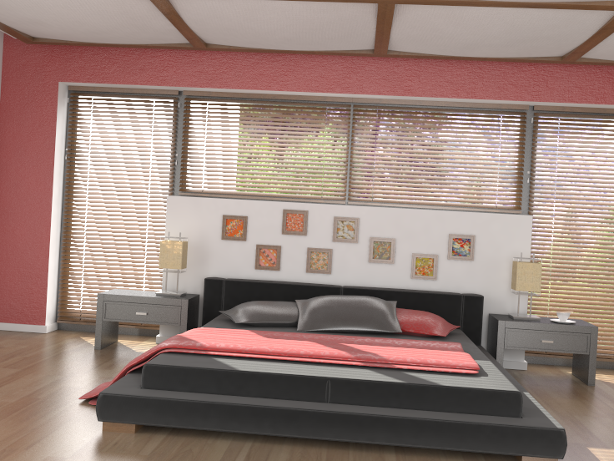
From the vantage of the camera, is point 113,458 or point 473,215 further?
point 473,215

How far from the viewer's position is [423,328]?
508cm

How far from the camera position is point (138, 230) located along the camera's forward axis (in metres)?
6.27

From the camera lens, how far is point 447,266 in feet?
19.1

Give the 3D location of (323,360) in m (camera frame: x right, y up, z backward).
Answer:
(0.09, -0.69, -3.92)

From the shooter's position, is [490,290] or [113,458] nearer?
[113,458]

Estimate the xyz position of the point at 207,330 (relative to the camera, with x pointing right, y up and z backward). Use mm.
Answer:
(-627, -626, -4646)

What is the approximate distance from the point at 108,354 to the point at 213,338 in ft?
5.04

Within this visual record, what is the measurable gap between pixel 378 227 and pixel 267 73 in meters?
1.55

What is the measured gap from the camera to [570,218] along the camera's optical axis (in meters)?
6.04

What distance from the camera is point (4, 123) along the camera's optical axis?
6.17 m

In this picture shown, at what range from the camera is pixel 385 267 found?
586 cm

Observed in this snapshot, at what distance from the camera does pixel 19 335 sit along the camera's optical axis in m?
5.98

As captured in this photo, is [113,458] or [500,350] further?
[500,350]

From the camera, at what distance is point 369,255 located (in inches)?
231

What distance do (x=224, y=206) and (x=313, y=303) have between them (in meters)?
1.25

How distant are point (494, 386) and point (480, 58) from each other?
114 inches

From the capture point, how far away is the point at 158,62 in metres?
6.07

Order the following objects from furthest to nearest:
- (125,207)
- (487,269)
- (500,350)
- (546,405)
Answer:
(125,207) → (487,269) → (500,350) → (546,405)

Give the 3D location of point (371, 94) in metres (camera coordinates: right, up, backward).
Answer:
(0.52, 1.09, -5.95)

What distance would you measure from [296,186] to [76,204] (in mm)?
1903

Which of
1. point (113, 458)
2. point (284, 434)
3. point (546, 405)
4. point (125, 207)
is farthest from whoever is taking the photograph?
point (125, 207)

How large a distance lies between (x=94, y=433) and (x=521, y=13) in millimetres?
3321
